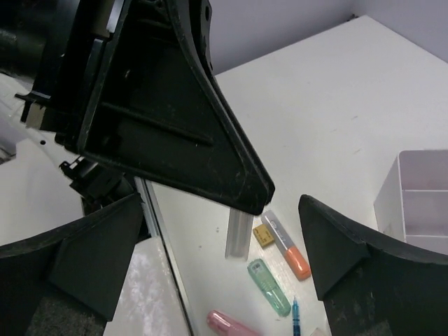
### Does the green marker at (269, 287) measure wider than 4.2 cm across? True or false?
False

